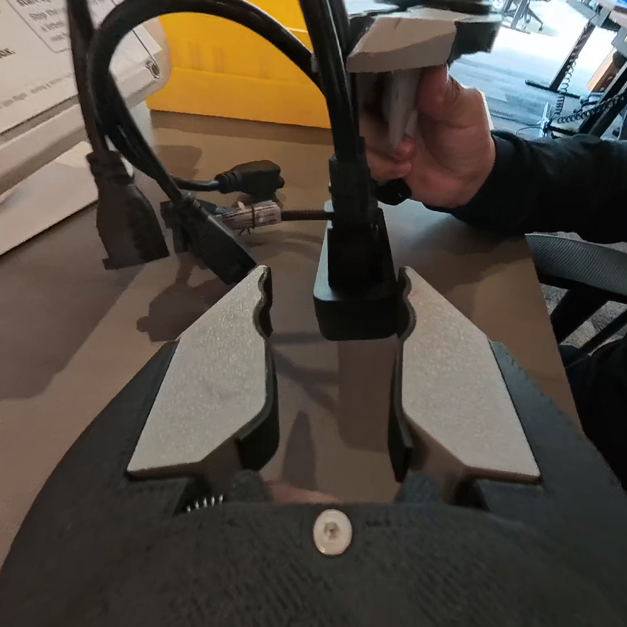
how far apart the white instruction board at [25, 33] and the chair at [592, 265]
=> roughly 23.6in
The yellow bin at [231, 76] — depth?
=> roughly 14.5in
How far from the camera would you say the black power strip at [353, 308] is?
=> roughly 5.4in
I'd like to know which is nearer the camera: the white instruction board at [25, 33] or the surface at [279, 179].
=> the white instruction board at [25, 33]
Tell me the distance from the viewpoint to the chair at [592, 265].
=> roughly 16.8in
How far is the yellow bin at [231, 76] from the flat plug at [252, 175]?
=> roughly 6.8in
